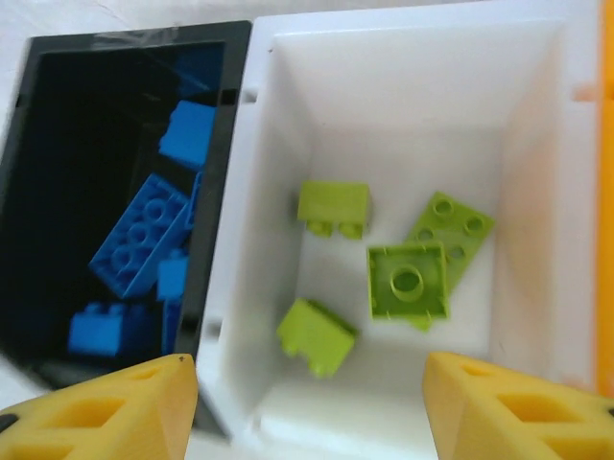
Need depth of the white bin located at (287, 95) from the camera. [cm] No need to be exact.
Roughly 17 cm.
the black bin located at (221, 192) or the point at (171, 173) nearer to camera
The black bin located at (221, 192) is in front.
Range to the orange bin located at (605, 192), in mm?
I'd say 109 mm.
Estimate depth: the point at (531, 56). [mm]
Somewhere near 134 mm.
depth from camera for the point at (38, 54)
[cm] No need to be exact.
Close to 18 cm.
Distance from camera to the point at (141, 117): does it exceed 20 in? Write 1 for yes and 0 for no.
0
